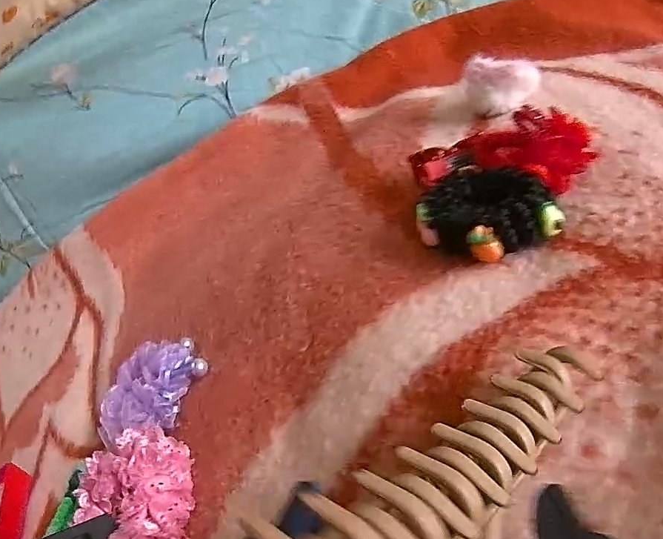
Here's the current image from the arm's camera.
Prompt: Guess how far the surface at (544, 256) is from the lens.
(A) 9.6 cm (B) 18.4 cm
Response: B

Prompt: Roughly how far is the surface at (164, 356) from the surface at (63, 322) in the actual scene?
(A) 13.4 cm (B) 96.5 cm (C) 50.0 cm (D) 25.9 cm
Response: D

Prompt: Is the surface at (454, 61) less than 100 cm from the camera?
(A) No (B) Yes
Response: B

